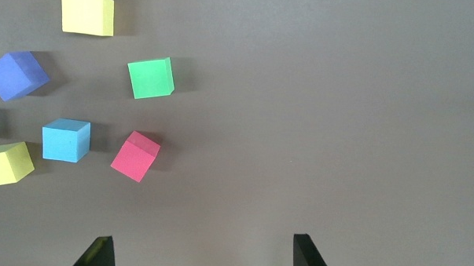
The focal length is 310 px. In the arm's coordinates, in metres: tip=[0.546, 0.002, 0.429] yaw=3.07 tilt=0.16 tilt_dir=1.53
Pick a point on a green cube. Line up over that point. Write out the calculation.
Green cube: pixel (151, 78)
Where the gripper would land: (214, 100)
Offset right in the image ≈ -0.104 m
Offset up in the image ≈ 0.050 m
Image right, in the arm's axes = (cos(yaw), sin(yaw)) = (cos(3.07), sin(3.07)) = (-0.997, 0.072)
Image up, in the arm's axes = (-sin(yaw), cos(yaw)) = (-0.072, -0.997)
Move = offset right × image right + offset up × image up = -0.104 × (-0.997, 0.072) + 0.050 × (-0.072, -0.997) = (0.100, -0.057) m
Target = tip + move = (0.546, 0.002) + (0.100, -0.057) = (0.646, -0.055) m
Distance to move = √(0.100² + (-0.057)²) = 0.115 m
Lined up before the move (within 0.02 m)? 0.115 ≥ 0.02, so no
